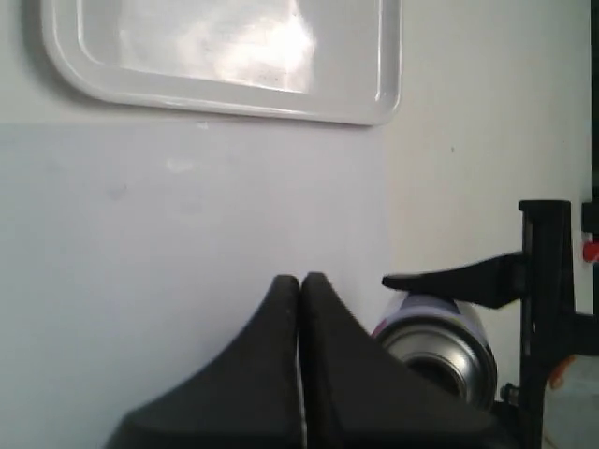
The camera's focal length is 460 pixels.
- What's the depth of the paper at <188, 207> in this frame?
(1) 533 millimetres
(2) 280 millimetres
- (2) 280 millimetres
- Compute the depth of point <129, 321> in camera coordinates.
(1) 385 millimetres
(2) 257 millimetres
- (2) 257 millimetres
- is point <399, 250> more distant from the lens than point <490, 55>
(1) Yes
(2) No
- (2) No
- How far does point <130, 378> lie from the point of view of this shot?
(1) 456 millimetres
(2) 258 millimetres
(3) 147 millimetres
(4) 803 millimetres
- (2) 258 millimetres
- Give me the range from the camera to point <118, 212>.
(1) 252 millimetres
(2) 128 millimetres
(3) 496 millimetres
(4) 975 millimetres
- (1) 252 millimetres
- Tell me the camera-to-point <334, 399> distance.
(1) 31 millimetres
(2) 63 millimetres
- (2) 63 millimetres
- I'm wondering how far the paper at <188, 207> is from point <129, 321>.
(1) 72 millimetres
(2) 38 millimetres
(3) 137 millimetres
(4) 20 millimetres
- (1) 72 millimetres
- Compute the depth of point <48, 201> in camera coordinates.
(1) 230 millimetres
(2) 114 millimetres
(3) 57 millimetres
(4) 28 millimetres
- (1) 230 millimetres
